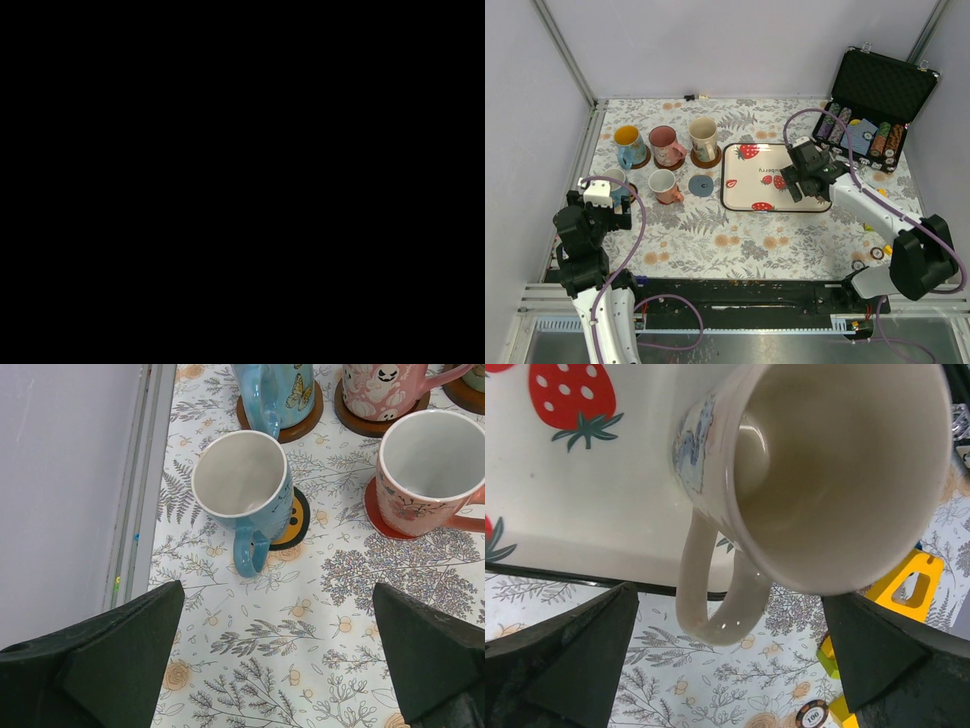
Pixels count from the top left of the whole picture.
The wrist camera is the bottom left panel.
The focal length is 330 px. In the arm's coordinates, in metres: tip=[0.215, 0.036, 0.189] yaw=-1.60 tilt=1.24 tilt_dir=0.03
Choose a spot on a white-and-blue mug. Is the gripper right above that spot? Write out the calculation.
White-and-blue mug: at (241, 486)
Where the gripper would land: (311, 634)
Error right in the picture ≈ -0.065 m
Error up in the picture ≈ 0.147 m
Picture right, in the arm's axes = (cos(yaw), sin(yaw)) = (cos(-1.60), sin(-1.60)) = (-0.029, -1.000)
Picture up, in the arm's axes = (-sin(yaw), cos(yaw)) = (1.000, -0.029)
Move = error right × picture right + error up × picture up = -0.065 × (-0.029, -1.000) + 0.147 × (1.000, -0.029) = (0.149, 0.061) m
New position = tip + move = (0.215, 0.036) + (0.149, 0.061) = (0.364, 0.097) m
Distance to move = √(0.149² + 0.061²) = 0.161 m
Lined up (within 0.02 m)? 0.161 ≥ 0.02, so no
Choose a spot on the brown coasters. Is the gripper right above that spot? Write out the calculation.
Brown coasters: at (303, 425)
Where the gripper would land: (311, 634)
Error right in the picture ≈ 0.000 m
Error up in the picture ≈ 0.241 m
Picture right, in the arm's axes = (cos(yaw), sin(yaw)) = (cos(-1.60), sin(-1.60)) = (-0.029, -1.000)
Picture up, in the arm's axes = (-sin(yaw), cos(yaw)) = (1.000, -0.029)
Move = error right × picture right + error up × picture up = 0.000 × (-0.029, -1.000) + 0.241 × (1.000, -0.029) = (0.241, -0.007) m
New position = tip + move = (0.215, 0.036) + (0.241, -0.007) = (0.456, 0.029) m
Distance to move = √(0.241² + (-0.007)²) = 0.241 m
Lined up (within 0.02 m)? 0.241 ≥ 0.02, so no
